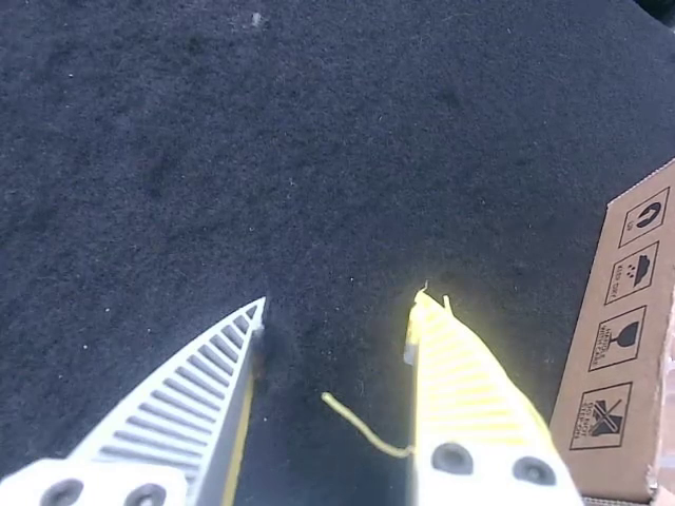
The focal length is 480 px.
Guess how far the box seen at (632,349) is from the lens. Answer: Approx. 16.3 centimetres
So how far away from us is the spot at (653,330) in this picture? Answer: Approx. 15.8 centimetres
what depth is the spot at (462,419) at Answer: Approx. 9.1 centimetres
